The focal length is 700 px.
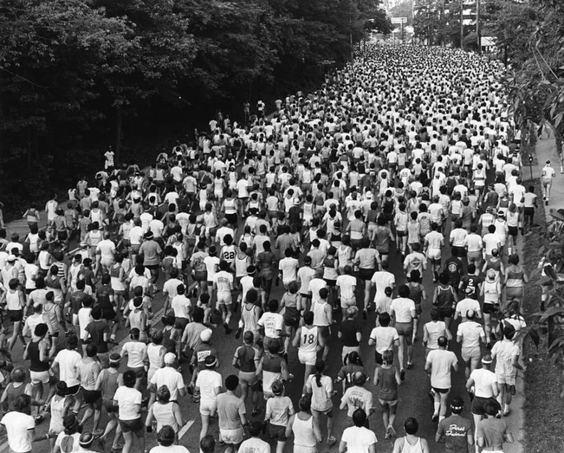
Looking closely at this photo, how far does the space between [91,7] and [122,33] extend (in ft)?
13.9

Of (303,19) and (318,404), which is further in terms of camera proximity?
(303,19)

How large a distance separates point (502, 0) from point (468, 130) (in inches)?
525

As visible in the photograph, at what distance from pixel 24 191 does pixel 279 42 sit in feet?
71.8

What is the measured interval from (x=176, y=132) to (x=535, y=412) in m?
27.9

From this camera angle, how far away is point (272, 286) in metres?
15.4

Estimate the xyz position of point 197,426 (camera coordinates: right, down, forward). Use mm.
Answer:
(-1239, 2935, 10312)

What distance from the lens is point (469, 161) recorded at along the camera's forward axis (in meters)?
20.1

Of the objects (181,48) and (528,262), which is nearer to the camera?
(528,262)

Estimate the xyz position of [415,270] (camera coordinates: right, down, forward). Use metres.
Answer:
(2.26, 0.75, 11.88)

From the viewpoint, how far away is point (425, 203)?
15914 mm

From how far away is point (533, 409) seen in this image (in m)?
10.5

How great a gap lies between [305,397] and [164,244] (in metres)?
8.27

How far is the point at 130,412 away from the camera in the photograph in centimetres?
902

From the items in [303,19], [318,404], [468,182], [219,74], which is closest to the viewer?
[318,404]

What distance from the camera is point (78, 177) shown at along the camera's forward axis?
26.7 meters

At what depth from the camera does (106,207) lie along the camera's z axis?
57.3 feet

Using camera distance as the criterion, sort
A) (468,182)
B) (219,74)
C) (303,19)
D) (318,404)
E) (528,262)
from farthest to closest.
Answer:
(303,19)
(219,74)
(468,182)
(528,262)
(318,404)

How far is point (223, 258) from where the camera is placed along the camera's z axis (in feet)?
44.8

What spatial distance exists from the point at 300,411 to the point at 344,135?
56.8 ft

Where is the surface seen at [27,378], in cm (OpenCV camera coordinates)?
(-435, 259, 1197)

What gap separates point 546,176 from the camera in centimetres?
1945
